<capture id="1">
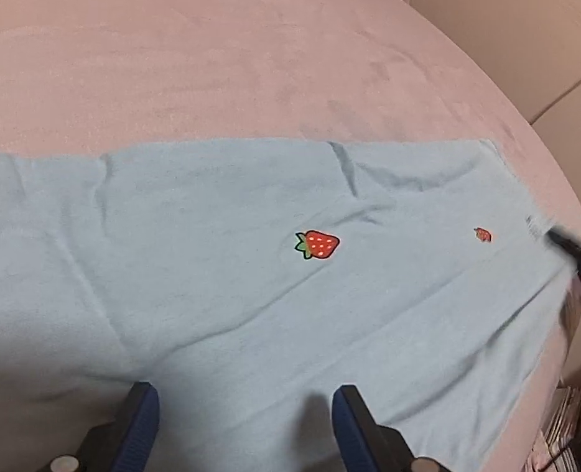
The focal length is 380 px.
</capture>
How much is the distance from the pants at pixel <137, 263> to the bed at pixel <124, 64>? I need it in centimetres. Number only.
14.1
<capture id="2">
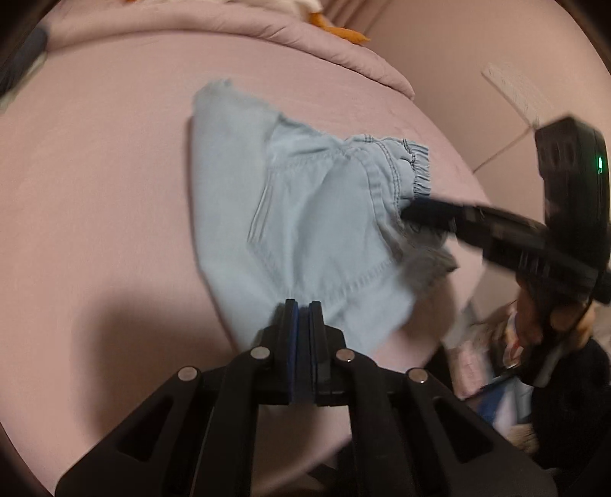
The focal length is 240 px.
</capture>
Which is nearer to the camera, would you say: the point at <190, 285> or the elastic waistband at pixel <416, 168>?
point at <190, 285>
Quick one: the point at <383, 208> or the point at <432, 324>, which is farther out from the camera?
point at <432, 324>
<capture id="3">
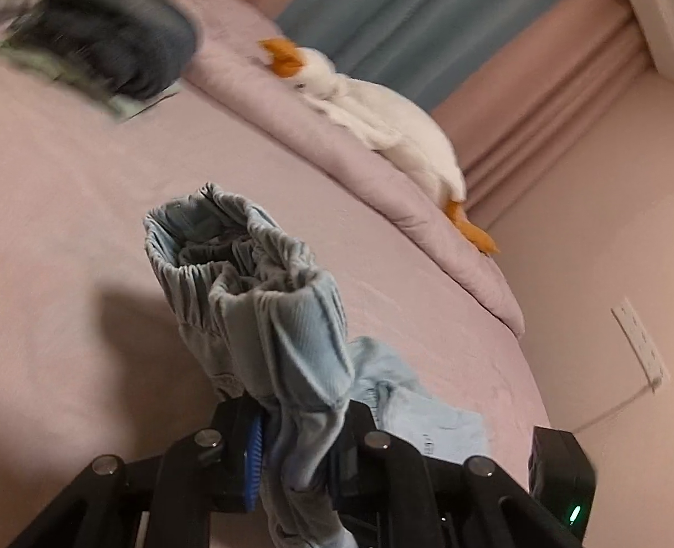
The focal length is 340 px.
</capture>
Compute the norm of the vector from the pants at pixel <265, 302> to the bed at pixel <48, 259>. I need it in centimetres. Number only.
20.4
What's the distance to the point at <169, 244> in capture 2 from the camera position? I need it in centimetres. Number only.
13.3
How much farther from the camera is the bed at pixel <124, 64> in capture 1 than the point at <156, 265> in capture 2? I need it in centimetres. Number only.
7.3
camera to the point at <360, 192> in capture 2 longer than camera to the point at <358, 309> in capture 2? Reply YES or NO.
YES.
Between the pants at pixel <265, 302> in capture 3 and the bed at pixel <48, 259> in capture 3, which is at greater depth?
bed
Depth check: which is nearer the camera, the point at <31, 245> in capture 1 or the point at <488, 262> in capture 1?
point at <31, 245> in capture 1
